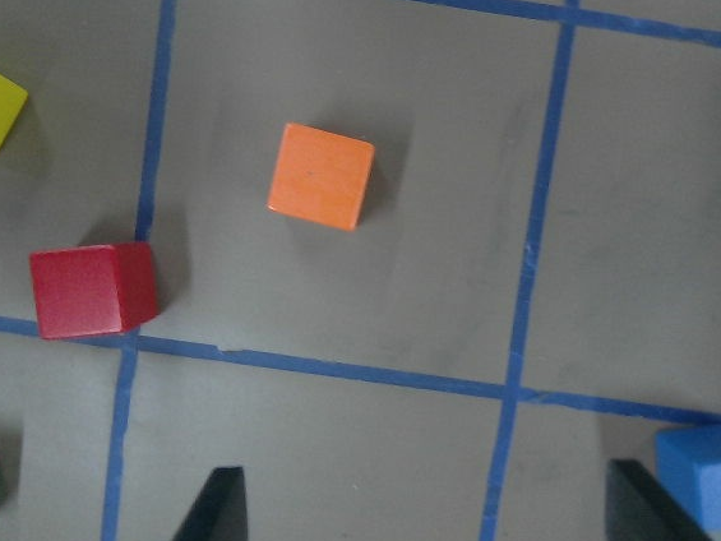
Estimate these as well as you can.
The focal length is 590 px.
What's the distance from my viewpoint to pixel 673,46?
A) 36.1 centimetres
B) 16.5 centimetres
A
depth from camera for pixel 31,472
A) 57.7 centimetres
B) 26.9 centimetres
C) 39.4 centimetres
C
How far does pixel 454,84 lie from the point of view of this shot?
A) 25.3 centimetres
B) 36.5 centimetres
B
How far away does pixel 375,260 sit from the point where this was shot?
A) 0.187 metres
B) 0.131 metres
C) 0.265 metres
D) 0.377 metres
D
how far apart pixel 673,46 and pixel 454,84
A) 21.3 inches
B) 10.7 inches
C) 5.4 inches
C
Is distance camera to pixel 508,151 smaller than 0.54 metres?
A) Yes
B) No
A
